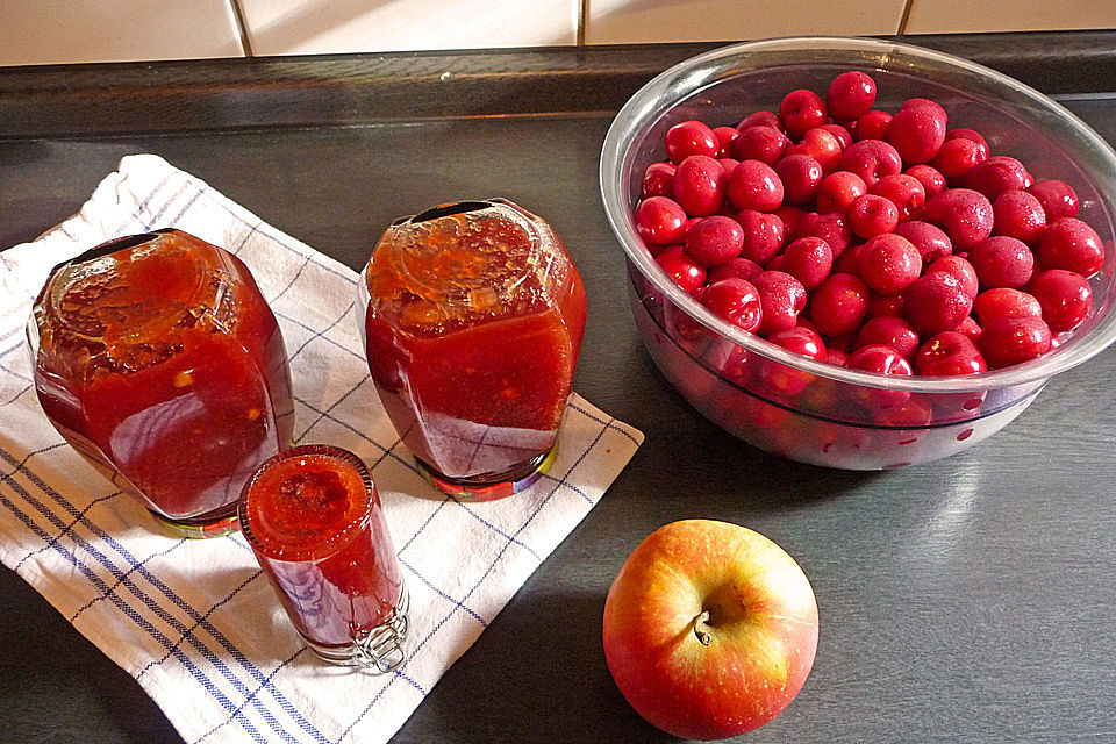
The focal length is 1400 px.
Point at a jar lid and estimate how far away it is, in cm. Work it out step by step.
Location: (488, 487)
Opposite edges: (435, 487), (545, 473)
Size in pixels = sqrt((545 - 435)**2 + (487 - 473)**2) = 111 px
Real size ~ 4.6 cm
Distance = focal length * real size / size in pixels = 1400 * 4.6 / 111 = 58.0 cm
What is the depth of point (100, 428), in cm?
50.9
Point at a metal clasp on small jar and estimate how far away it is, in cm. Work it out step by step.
Location: (384, 642)
Opposite edges: (366, 667), (409, 599)
Size in pixels = sqrt((409 - 366)**2 + (667 - 599)**2) = 80 px
Real size ~ 3.1 cm
Distance = focal length * real size / size in pixels = 1400 * 3.1 / 80 = 54.2 cm
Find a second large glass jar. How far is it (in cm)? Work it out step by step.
Location: (474, 340)
Opposite edges: (463, 202), (484, 498)
Size in pixels = sqrt((484 - 463)**2 + (498 - 202)**2) = 297 px
Real size ~ 11.1 cm
Distance = focal length * real size / size in pixels = 1400 * 11.1 / 297 = 52.3 cm
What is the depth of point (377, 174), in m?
0.73
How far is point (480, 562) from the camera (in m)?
0.57
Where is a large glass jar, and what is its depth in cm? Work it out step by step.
Location: (163, 373)
Opposite edges: (98, 248), (235, 524)
Size in pixels = sqrt((235 - 98)**2 + (524 - 248)**2) = 308 px
Real size ~ 11.4 cm
Distance = focal length * real size / size in pixels = 1400 * 11.4 / 308 = 51.8 cm
